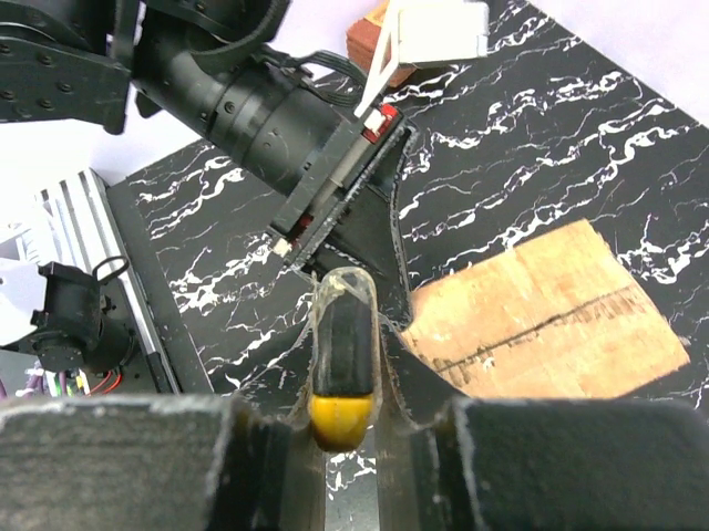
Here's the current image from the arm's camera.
1. Which has the larger depth value, the spot at x=544, y=202 or the spot at x=174, y=37?
the spot at x=544, y=202
2. depth check: the spot at x=391, y=375 beyond the spot at x=660, y=54?
no
3. How far into the scene is the spot at x=604, y=195, counting from the camera, in inches?
21 inches
4. distance from camera to the spot at x=139, y=347, in inches?
20 inches
5. Let me check the distance from the spot at x=391, y=375 to the spot at x=139, y=347. (Unit: inches)
19 inches
6. Range to the spot at x=430, y=270, in inches?
20 inches
7. how far between the spot at x=544, y=202 and the spot at x=174, y=37
(Unit: inches)
18 inches
